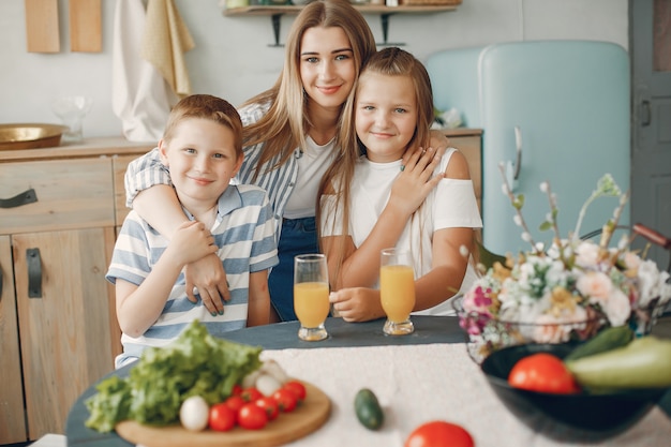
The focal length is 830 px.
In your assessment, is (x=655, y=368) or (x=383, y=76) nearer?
(x=655, y=368)

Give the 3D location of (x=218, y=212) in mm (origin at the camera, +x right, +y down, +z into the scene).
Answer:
(-263, -24, 1856)

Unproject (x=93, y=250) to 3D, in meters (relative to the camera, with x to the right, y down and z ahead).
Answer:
(-0.84, 0.09, 2.89)

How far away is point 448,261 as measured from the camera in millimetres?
1954

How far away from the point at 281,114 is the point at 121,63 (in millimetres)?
1295

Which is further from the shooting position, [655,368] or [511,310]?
[511,310]

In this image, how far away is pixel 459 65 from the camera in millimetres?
3434

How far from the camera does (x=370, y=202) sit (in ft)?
7.07

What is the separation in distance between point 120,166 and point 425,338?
1.70 meters

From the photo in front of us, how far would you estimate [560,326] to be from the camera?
44.9 inches

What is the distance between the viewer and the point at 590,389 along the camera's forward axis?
996 mm

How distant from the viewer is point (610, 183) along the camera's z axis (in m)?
1.21

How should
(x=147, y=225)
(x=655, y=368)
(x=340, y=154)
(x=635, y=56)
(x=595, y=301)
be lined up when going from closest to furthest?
(x=655, y=368), (x=595, y=301), (x=147, y=225), (x=340, y=154), (x=635, y=56)

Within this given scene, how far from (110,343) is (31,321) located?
0.28 meters

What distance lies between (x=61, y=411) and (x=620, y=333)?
2.33 m

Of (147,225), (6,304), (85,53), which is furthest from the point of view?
(85,53)

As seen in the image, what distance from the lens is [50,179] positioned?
2828 mm

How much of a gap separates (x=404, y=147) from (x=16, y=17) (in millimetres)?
1919

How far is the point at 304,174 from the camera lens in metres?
2.35

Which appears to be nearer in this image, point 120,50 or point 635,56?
point 120,50

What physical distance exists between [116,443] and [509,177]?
8.05ft

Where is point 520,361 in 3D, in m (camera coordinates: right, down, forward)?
(0.23, 0.18, 1.05)

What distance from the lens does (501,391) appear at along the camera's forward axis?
40.2 inches
